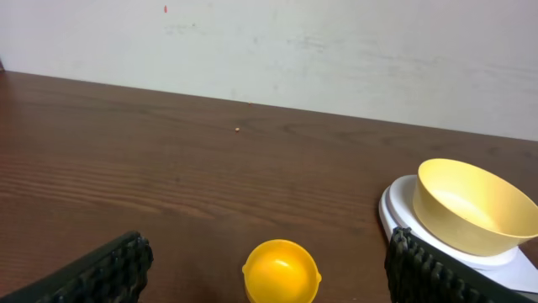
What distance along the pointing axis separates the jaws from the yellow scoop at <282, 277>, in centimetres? 10.8 cm.
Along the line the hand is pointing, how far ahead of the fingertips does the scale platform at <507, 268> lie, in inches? 5.1 in.
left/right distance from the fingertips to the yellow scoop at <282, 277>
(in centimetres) Right by 1.1 cm.
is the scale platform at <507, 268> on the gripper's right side Yes.
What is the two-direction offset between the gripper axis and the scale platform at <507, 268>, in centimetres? Right by 24.7 cm, down by 16.1 cm.
